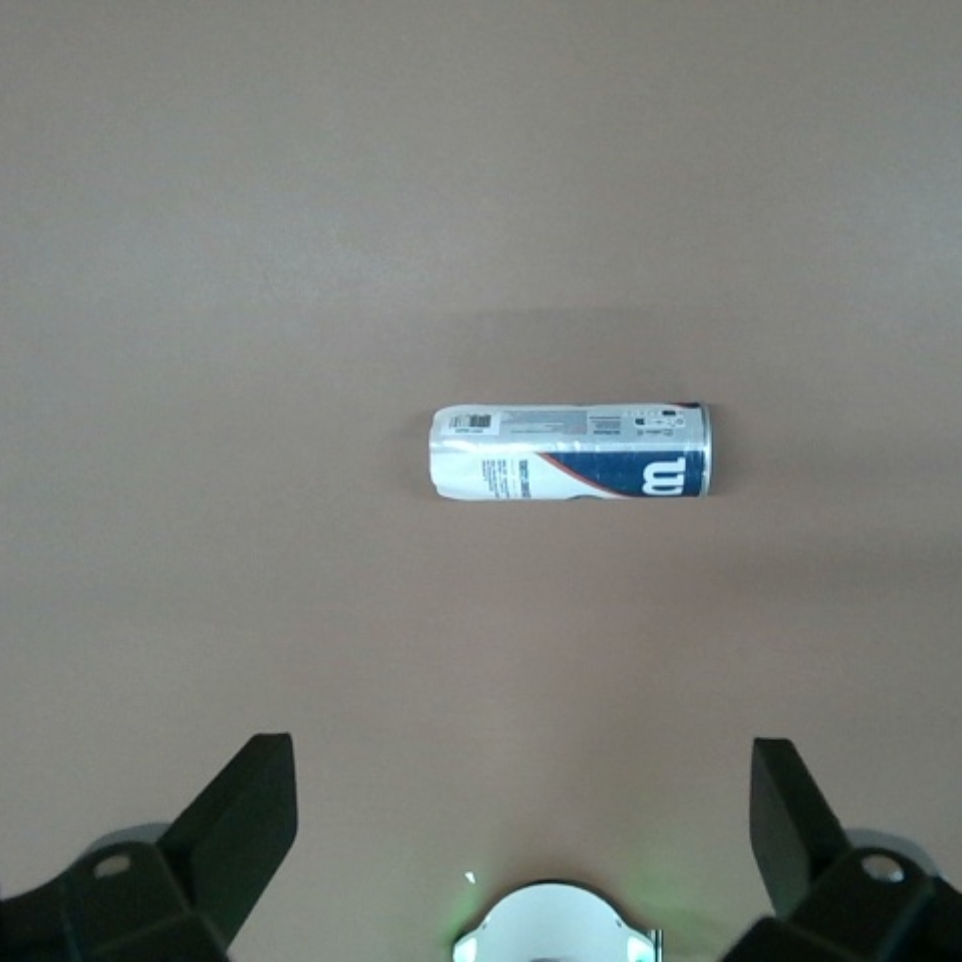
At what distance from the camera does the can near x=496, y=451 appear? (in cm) 57.4
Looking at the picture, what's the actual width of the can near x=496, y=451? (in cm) 7.0
